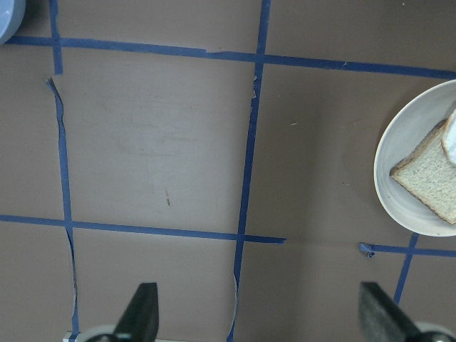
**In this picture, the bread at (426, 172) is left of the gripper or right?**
For the bread at (426, 172), it's right.

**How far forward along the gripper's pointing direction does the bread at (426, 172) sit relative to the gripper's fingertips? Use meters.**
I'd say 0.255 meters.

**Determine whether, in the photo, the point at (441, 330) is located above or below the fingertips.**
The point at (441, 330) appears below the fingertips in the photo.

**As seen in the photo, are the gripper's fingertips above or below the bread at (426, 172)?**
The gripper's fingertips appear below the bread at (426, 172) in the photo.

